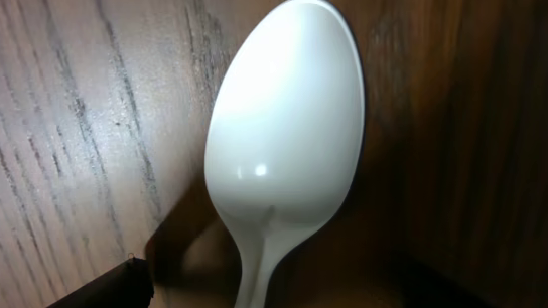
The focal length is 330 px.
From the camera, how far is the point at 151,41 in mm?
77

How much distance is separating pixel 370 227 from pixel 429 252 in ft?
0.062

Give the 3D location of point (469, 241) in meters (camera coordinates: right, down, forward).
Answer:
(0.055, 0.024, 0.090)

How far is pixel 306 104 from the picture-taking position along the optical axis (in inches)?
3.01

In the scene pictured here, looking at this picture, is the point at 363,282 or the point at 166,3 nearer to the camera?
the point at 166,3

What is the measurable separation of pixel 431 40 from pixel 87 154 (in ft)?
0.295

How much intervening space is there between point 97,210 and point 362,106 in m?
0.077

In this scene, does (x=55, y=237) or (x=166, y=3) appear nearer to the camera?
(x=166, y=3)

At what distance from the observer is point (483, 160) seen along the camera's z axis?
0.272ft

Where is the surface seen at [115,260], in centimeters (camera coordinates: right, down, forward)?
(-4.8, 3.2, 9.7)

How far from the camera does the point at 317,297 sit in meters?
0.098

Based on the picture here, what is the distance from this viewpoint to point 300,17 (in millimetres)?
71

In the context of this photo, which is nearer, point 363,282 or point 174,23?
point 174,23

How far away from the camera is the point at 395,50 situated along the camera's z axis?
0.248 ft

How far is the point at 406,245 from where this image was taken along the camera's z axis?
91 millimetres

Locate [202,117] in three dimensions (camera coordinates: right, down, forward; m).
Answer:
(-0.018, -0.009, 0.082)

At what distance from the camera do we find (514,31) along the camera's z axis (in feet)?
0.241

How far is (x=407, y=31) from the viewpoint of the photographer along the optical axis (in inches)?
2.92

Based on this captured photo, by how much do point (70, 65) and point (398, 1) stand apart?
0.078 m

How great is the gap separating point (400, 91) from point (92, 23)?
0.074 metres

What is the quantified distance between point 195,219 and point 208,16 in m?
0.053
